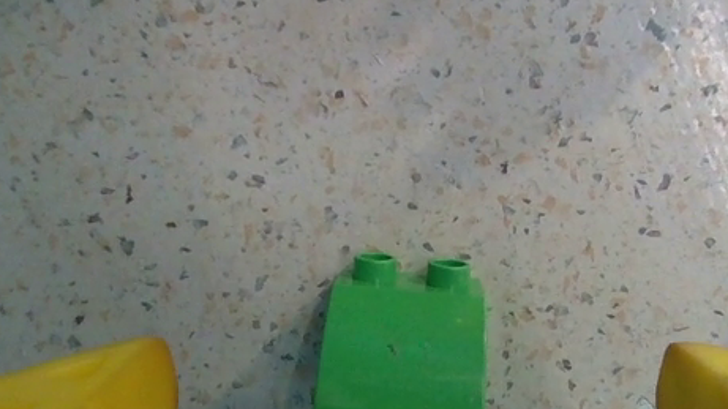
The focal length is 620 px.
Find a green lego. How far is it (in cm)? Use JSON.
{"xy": [400, 365], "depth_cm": 11.5}
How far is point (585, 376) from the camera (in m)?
0.14
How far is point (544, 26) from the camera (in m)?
0.14
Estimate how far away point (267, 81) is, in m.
0.14
